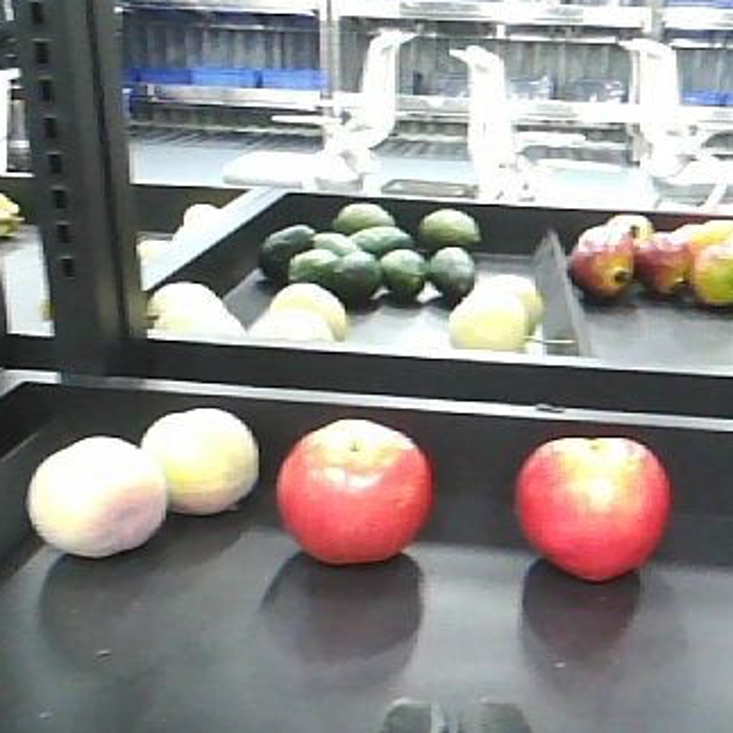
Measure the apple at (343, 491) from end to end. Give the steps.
Physical span ≈ 9.9 cm
Opposite edges: (277, 491), (432, 491)
Apparent span = 432 − 277 = 155 px
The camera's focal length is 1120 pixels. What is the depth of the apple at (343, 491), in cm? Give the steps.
Distance from the camera = focal length × physical span ÷ apparent span = 1120 × 9.9 ÷ 155 = 71.5 cm
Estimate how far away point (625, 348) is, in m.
1.193
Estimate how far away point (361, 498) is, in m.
0.695
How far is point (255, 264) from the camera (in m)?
1.419
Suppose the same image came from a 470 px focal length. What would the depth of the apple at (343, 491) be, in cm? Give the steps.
Distance from the camera = focal length × physical span ÷ apparent span = 470 × 9.9 ÷ 155 = 30.0 cm
